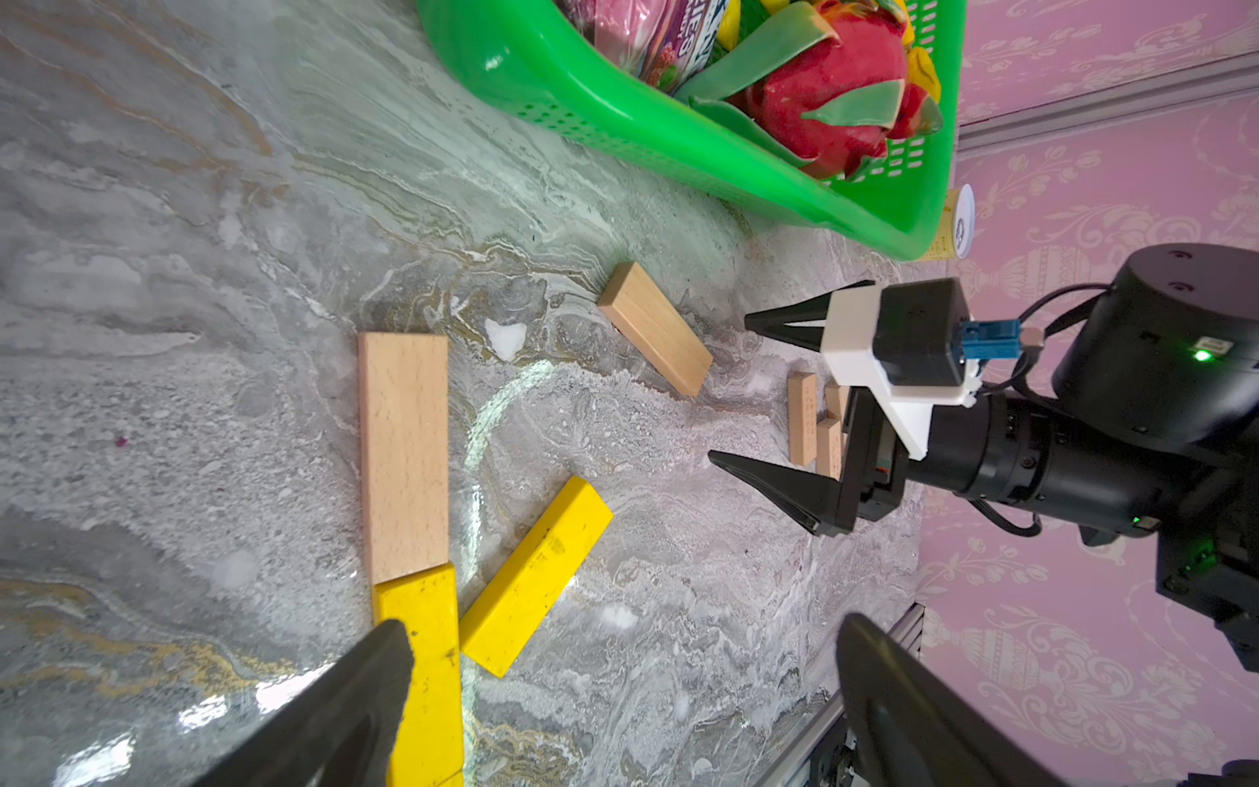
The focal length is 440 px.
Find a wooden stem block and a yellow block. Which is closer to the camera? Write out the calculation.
Wooden stem block: at (802, 383), depth ≈ 38.0 cm
Yellow block: at (522, 591), depth ≈ 21.2 cm
Depths: 21.2 < 38.0
Closer to the camera: yellow block
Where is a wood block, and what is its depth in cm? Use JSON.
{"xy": [636, 304], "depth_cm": 24.3}
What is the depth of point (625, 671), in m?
0.285
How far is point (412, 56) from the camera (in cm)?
17.2
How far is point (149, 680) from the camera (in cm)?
13.9
